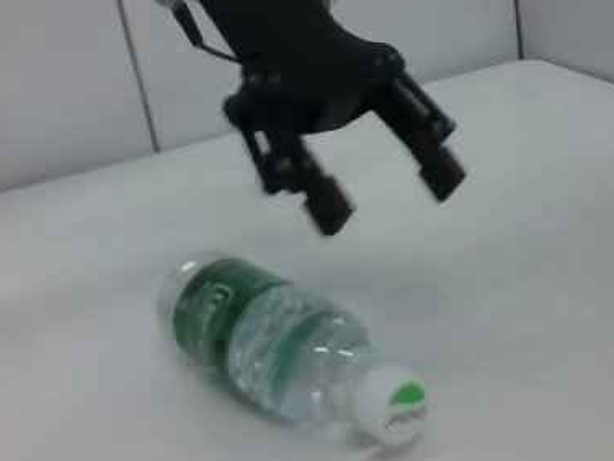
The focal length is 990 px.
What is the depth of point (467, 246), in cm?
64.5
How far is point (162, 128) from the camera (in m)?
0.933
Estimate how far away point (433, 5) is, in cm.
101.7
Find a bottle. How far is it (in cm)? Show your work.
Pixel: (286, 349)
Opposite edges: (258, 411), (331, 302)
Apparent span = √((331 − 258)² + (411 − 302)²) = 131 px
Actual span ≈ 6.3 cm
Depth = focal length × actual span ÷ apparent span = 990 × 6.3 ÷ 131 = 47.6 cm
